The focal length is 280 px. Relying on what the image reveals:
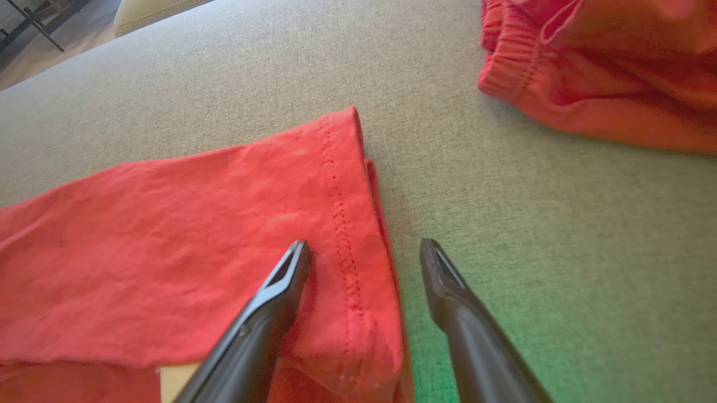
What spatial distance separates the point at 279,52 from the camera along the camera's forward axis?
0.189 metres

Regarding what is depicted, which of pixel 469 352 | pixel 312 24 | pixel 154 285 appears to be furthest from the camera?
pixel 312 24

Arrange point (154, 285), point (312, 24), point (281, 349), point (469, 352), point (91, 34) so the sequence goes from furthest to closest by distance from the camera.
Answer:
1. point (91, 34)
2. point (312, 24)
3. point (154, 285)
4. point (281, 349)
5. point (469, 352)

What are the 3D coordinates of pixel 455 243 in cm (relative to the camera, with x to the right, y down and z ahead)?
(3.9, 0.8, 11.2)

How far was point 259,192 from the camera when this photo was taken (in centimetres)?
12.4

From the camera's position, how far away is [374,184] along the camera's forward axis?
4.80 inches

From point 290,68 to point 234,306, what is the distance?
0.152m

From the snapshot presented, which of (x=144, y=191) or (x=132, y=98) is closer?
(x=144, y=191)

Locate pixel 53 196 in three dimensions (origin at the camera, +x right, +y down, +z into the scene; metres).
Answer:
(-0.164, -0.015, 0.141)

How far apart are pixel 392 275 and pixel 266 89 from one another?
14.4cm

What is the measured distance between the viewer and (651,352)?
8.6 cm

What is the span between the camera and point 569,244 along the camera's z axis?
10.4 centimetres

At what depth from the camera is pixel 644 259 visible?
0.097m

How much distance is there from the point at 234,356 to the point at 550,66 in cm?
14.6

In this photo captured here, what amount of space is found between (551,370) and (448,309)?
1.89 inches

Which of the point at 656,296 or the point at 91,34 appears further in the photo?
the point at 91,34

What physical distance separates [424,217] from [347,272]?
0.141ft

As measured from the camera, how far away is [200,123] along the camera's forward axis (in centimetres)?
17.1

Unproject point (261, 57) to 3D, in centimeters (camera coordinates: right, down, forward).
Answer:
(-6.7, -11.6, 19.0)

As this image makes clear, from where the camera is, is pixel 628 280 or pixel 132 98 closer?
pixel 628 280

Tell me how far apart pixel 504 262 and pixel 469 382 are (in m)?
0.056

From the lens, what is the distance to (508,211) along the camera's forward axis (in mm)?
112

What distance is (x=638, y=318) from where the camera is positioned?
0.090 meters
